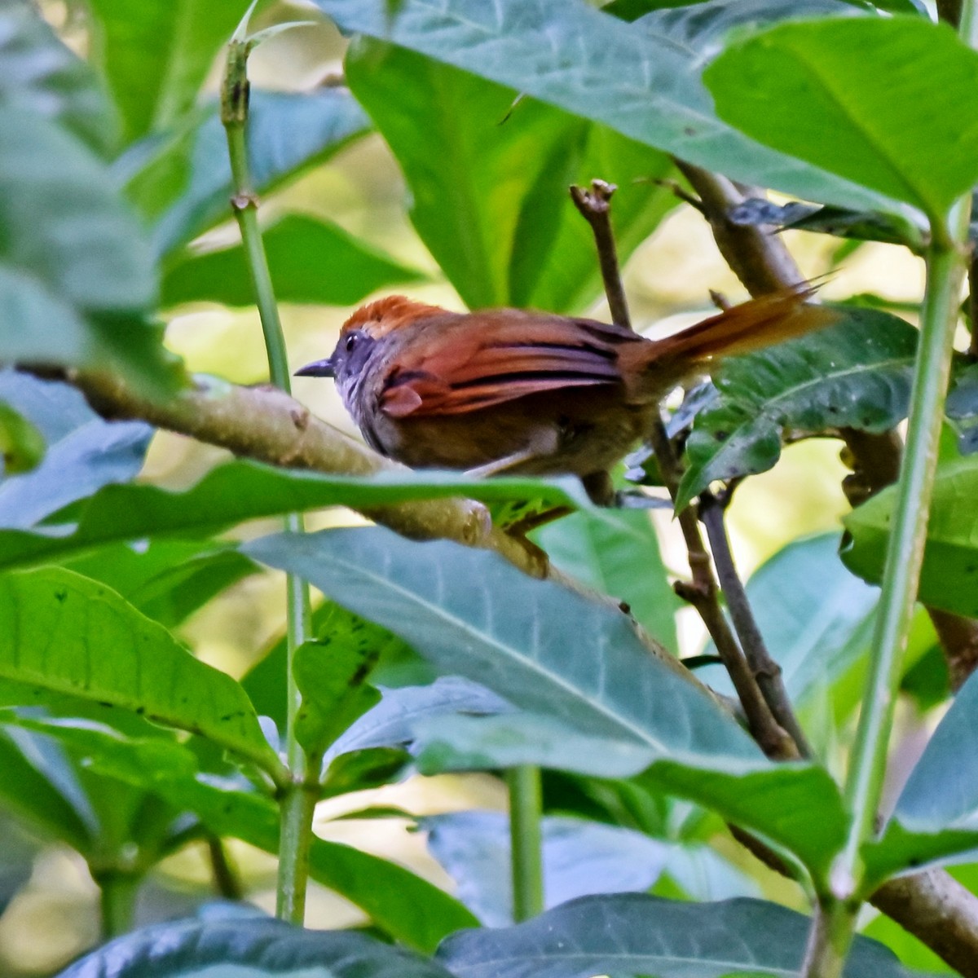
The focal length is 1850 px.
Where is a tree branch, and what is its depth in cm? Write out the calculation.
Location: (332, 454)
Edge pixels: (68, 376), (708, 693)
Size in the image = sqrt((708 - 68)^2 + (693 - 376)^2) = 714 px
Physical size ≈ 13.7 cm
Distance = focal length * physical size / size in the image = 1850 * 13.7 / 714 = 35.5 cm
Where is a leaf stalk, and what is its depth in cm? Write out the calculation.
Location: (297, 588)
Edge pixels: (235, 34), (303, 918)
Size in the image = sqrt((303 - 235)^2 + (918 - 34)^2) = 887 px
Physical size ≈ 21.8 cm
Distance = focal length * physical size / size in the image = 1850 * 21.8 / 887 = 45.5 cm
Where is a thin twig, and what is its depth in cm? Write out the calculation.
Location: (688, 517)
Edge pixels: (578, 187), (769, 755)
Size in the image = sqrt((769 - 578)^2 + (755 - 187)^2) = 599 px
Physical size ≈ 15.7 cm
Distance = focal length * physical size / size in the image = 1850 * 15.7 / 599 = 48.5 cm
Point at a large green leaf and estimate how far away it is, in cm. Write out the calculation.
Location: (566, 675)
Edge pixels: (263, 538), (840, 831)
Size in the image = sqrt((840 - 263)^2 + (831 - 538)^2) = 647 px
Physical size ≈ 12.4 cm
Distance = focal length * physical size / size in the image = 1850 * 12.4 / 647 = 35.5 cm
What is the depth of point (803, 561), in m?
0.65
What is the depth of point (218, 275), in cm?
70.5
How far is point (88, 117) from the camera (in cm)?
27.8
